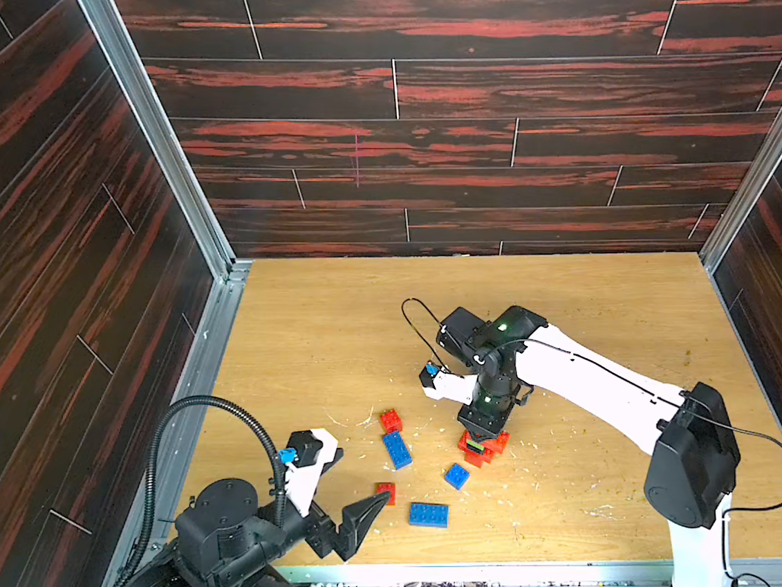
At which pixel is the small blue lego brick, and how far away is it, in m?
(457, 476), 0.884 m
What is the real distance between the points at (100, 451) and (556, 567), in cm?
76.8
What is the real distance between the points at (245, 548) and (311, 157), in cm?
75.6
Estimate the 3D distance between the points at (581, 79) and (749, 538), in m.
0.829
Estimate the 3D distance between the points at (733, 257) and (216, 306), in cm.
121.8
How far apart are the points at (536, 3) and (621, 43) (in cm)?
16.6
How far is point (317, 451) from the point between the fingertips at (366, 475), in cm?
12.4
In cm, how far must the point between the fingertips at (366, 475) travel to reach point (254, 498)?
18.5
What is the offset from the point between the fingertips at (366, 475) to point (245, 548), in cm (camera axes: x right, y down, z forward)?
-9.8, 2.3, -15.8
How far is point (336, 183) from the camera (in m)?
1.064
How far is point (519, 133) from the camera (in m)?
0.976
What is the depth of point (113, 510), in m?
0.863
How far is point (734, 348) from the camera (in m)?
1.093
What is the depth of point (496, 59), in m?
0.864
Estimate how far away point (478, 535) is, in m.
0.839
